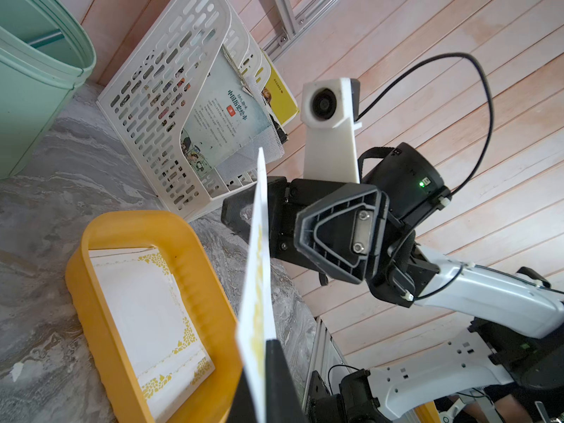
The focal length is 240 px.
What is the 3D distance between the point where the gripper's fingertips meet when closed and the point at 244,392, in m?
0.028

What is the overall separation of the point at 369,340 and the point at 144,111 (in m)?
0.820

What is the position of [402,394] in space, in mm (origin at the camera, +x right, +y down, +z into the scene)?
(199, 287, 405)

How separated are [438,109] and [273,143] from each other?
45.4 cm

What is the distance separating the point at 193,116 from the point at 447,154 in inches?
24.70

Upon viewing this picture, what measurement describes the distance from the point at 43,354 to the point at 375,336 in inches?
30.91

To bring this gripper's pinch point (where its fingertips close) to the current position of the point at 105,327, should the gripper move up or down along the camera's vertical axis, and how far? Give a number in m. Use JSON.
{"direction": "down", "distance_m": 0.045}

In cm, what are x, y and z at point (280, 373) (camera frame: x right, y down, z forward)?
(-0.1, 4.8, 7.4)

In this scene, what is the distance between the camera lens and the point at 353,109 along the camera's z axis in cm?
17.5

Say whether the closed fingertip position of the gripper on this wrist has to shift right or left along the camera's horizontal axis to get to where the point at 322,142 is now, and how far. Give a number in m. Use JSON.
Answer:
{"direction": "right", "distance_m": 0.037}

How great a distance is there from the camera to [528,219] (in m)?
0.628

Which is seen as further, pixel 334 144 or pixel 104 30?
pixel 104 30

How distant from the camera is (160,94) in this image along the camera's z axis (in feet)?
1.235

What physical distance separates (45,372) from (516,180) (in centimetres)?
91.0

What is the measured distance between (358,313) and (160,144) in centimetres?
69.8

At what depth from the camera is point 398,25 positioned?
627 mm

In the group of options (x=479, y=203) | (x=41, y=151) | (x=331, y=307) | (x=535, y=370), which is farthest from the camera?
(x=331, y=307)

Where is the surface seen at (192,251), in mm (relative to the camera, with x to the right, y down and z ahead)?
(-136, 57, 347)

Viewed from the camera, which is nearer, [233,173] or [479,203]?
[233,173]

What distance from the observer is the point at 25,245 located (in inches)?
8.54

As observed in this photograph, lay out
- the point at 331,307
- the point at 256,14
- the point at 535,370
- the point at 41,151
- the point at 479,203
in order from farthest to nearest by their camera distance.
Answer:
the point at 331,307
the point at 479,203
the point at 256,14
the point at 535,370
the point at 41,151

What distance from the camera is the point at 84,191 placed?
0.977 feet

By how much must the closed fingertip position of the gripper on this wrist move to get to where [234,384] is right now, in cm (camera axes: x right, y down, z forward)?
(-5.2, 14.8, 19.1)

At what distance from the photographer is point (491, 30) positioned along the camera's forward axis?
593mm

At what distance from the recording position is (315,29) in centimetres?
66.7

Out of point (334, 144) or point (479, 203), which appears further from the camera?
point (479, 203)

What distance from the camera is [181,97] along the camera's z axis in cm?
36.6
